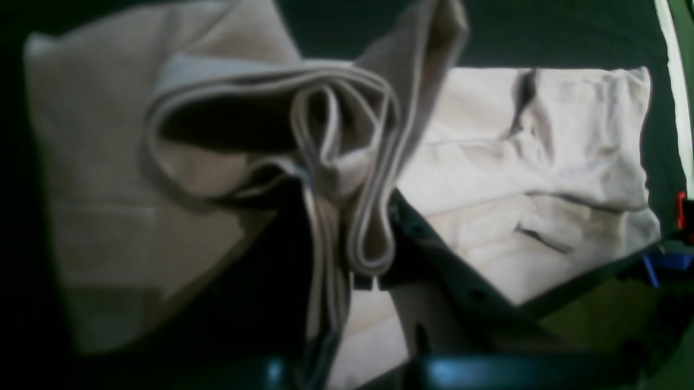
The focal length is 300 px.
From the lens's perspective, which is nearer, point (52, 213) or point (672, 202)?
point (52, 213)

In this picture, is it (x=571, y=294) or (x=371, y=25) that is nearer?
(x=371, y=25)

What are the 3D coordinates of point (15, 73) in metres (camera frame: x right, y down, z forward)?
(-0.123, -0.046, 0.105)

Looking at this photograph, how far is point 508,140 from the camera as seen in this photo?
0.692 ft

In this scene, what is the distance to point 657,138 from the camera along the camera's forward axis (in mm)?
332

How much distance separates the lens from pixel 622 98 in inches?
10.85

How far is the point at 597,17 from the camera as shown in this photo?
27.0cm

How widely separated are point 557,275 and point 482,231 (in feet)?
0.331

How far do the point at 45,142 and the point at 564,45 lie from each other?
0.341 metres

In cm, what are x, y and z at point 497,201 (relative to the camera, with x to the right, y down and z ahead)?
(10.2, 0.2, 20.7)

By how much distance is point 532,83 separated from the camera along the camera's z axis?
22.2 centimetres

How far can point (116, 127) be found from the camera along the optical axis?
0.366ft

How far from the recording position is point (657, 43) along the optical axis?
0.327 metres

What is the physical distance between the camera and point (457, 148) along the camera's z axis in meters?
0.191

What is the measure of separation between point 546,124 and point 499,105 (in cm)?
4.9

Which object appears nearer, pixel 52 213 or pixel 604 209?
pixel 52 213

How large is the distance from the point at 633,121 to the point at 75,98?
42.1 centimetres
